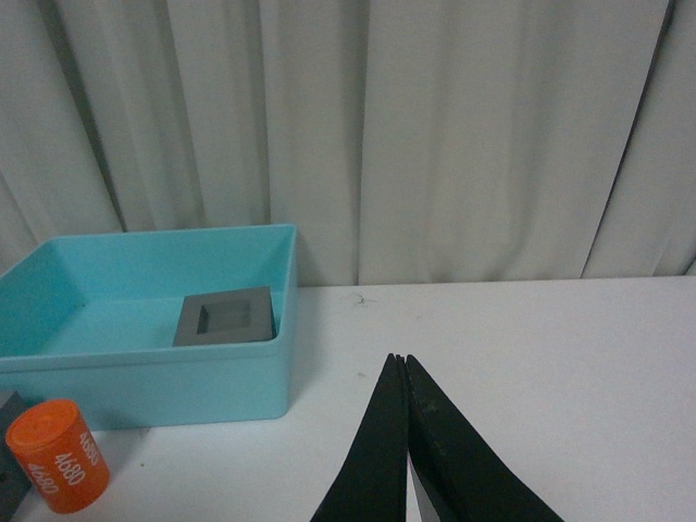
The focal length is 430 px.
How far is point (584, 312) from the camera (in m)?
0.55
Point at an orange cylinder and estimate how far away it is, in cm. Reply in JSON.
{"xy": [49, 439], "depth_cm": 30.7}
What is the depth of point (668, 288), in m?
0.59
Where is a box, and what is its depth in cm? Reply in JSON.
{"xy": [90, 305], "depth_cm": 58.7}
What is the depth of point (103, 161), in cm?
53.4
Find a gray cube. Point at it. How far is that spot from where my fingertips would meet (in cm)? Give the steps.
Where the fingertips would meet: at (382, 363), depth ~ 10.0 cm
Gray cube: at (235, 315), depth ~ 44.5 cm
Ahead = object depth - fingertip depth = 44.5 - 10.0 = 34.5 cm
Right of the fingertips ~ -12.4 cm
Down from the fingertips ~ 2.9 cm
Total distance = sqrt(ahead**2 + right**2 + down**2) = sqrt(34.5**2 + (-12.4)**2 + 2.9**2) = 36.8 cm
